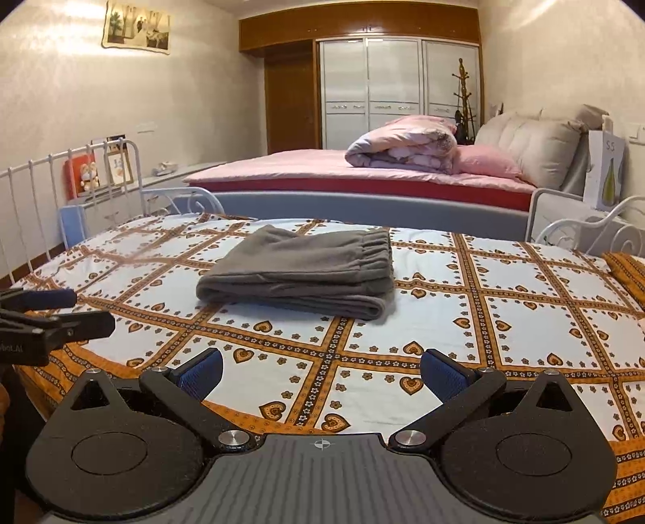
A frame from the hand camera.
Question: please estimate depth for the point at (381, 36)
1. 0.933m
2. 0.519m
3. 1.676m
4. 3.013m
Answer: 4

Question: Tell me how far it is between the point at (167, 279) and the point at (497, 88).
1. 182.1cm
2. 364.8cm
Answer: 2

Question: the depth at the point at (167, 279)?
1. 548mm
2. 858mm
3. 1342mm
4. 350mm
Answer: 1

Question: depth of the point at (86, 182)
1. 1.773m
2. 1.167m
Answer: 1

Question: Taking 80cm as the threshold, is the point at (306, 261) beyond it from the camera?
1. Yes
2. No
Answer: 2

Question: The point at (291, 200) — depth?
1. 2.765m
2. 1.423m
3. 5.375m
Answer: 2

